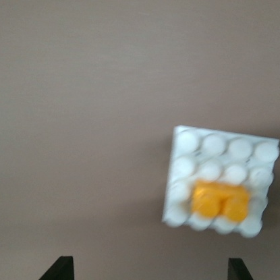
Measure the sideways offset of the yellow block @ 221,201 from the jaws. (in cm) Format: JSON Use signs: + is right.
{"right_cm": 6.9}
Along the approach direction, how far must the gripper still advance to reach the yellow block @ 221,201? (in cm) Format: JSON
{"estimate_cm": 13.3}
